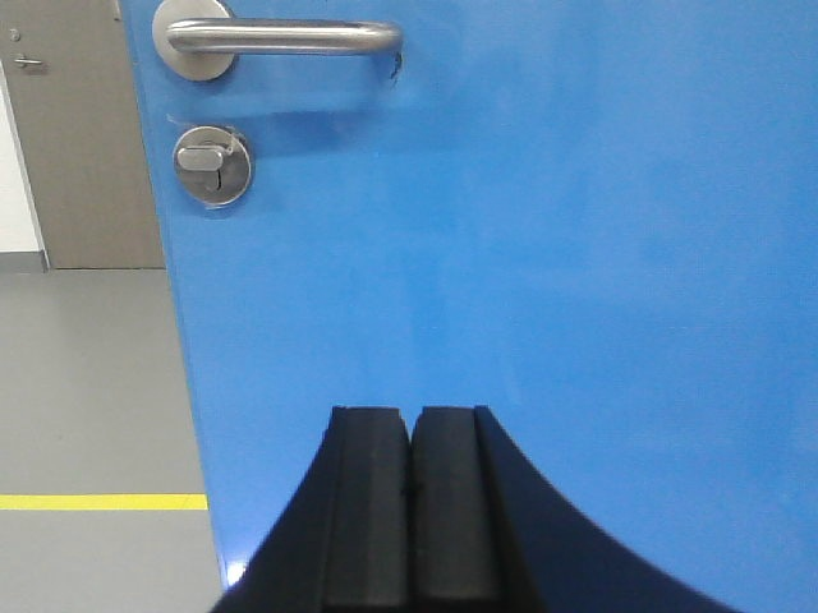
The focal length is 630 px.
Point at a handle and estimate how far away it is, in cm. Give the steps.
Position in the image: (279, 37)
Edge pixels: (168, 35), (401, 38)
Apparent size = sqrt((401 - 168)^2 + (38 - 35)^2) = 233 px
True size ≈ 12.8 cm
Depth = focal length * true size / apparent size = 630 * 12.8 / 233 = 34.6 cm
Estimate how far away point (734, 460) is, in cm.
50.3
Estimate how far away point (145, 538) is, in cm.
145.9
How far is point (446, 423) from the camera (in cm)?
10.8
